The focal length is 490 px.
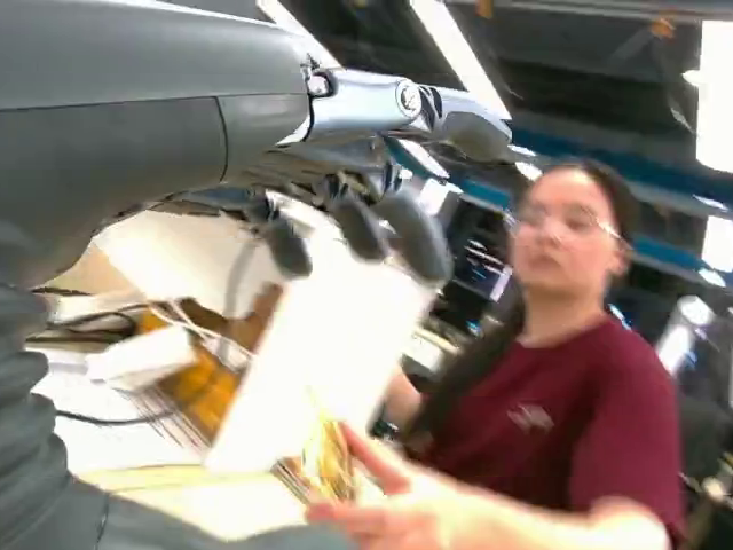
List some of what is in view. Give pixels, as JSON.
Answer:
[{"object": "card", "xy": [330, 460]}]

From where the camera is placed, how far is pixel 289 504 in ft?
1.411

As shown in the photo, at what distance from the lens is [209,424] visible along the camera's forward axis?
0.497 meters

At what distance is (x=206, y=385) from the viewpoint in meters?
0.514

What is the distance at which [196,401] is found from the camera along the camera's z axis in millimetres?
511

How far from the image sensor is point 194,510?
0.357 metres

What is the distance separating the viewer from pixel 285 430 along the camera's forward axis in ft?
1.480

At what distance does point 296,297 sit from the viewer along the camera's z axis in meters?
0.401
